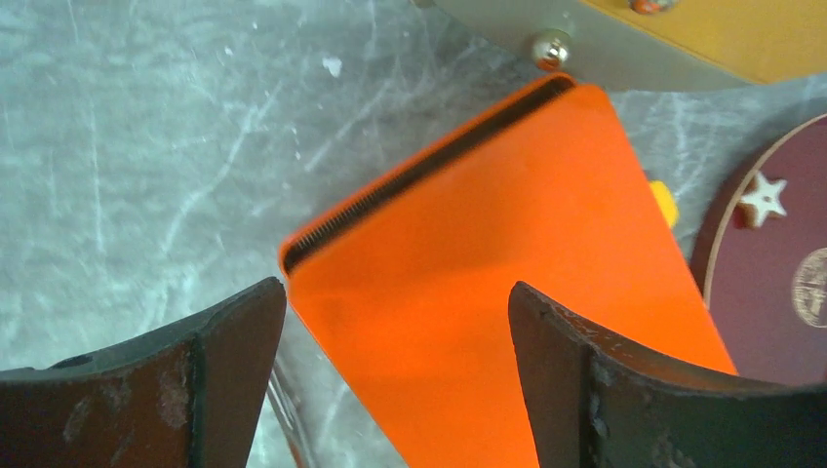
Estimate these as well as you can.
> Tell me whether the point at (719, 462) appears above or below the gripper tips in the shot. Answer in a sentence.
The point at (719, 462) appears below the gripper tips in the shot.
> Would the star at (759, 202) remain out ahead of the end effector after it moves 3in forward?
Yes
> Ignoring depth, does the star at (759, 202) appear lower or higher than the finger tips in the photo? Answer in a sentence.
In the photo, the star at (759, 202) appears higher than the finger tips.
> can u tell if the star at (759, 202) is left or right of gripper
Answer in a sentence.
To line up with the star at (759, 202), the gripper must shift right.
